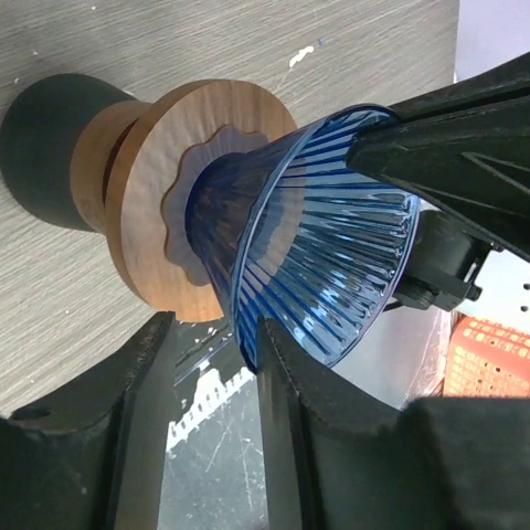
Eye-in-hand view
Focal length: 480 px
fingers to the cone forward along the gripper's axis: 5.7 cm
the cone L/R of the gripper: Right
